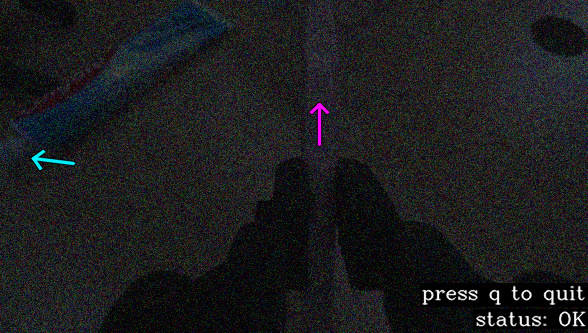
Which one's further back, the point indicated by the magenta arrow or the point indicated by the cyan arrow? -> The point indicated by the cyan arrow
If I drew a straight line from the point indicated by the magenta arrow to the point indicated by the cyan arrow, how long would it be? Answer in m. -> 0.265 metres
